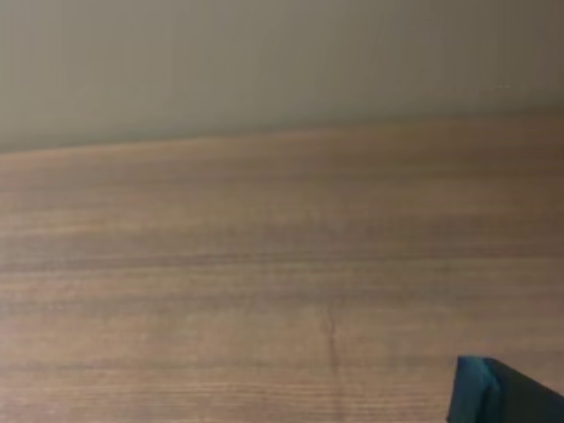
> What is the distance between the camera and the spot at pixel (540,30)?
61.6 centimeters
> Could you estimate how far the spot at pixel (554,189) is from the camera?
50.9 centimeters
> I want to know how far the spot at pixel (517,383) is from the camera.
9.0 centimeters
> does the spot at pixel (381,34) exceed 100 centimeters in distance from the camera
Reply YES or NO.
NO
